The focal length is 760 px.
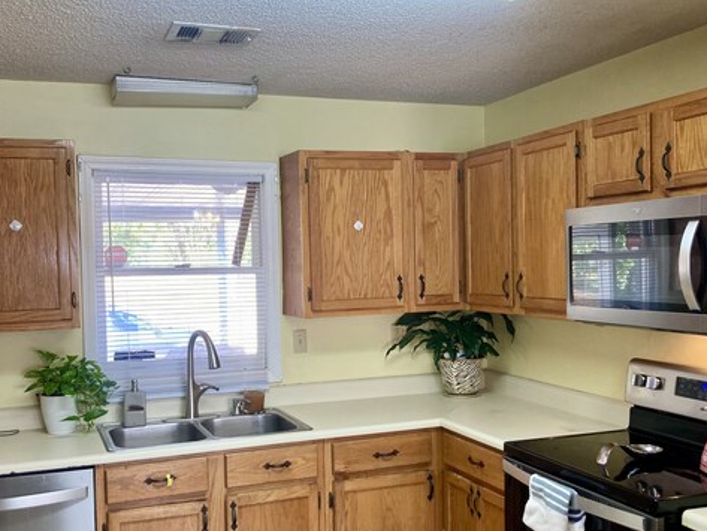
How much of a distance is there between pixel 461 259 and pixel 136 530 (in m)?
1.90

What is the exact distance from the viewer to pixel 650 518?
2.07 metres

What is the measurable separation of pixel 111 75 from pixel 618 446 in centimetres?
248

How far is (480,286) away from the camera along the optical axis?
3589 millimetres

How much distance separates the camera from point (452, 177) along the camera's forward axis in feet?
12.1

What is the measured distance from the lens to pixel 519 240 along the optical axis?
328 centimetres

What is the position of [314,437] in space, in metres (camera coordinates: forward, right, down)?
(3.12, -0.16, 0.71)

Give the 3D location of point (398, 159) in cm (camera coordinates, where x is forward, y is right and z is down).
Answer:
(359, 21, -49)

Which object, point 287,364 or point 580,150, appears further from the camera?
point 287,364

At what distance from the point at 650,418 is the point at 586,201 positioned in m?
0.83

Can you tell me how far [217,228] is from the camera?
3.62 metres

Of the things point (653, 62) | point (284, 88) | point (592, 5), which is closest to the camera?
point (592, 5)

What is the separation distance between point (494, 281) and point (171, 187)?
154 cm

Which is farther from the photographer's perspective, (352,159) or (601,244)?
(352,159)

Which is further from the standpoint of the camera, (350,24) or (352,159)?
(352,159)

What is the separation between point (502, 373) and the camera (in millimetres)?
3973

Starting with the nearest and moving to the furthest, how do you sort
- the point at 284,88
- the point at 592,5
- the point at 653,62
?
the point at 592,5
the point at 653,62
the point at 284,88

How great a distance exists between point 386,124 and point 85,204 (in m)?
1.55

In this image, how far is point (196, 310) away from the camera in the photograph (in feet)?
11.7

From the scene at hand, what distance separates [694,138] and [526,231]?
2.98 ft

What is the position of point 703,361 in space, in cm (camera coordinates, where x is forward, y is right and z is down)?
(280, 126, 35)

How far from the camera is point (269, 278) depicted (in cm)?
370

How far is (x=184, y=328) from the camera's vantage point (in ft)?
11.6
